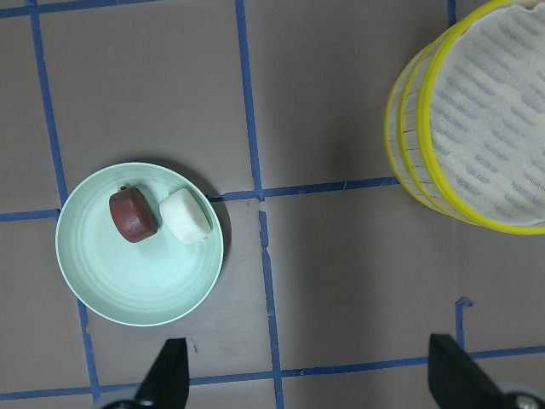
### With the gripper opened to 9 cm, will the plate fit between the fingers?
Nope.

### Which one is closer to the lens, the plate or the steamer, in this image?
The steamer.

